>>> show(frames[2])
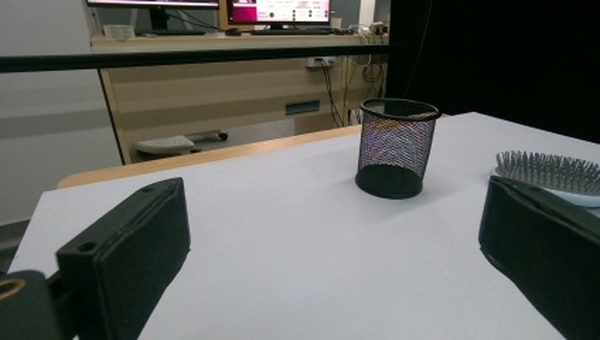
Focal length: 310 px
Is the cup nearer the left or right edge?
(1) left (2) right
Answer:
2
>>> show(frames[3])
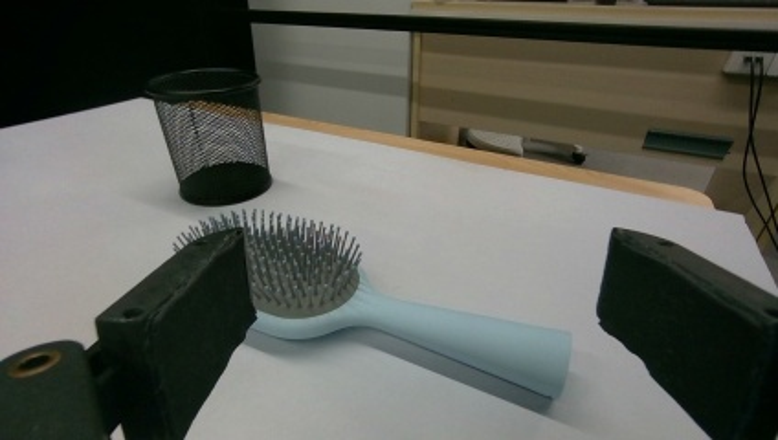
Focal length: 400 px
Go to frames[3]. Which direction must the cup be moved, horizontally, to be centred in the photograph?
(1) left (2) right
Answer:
2
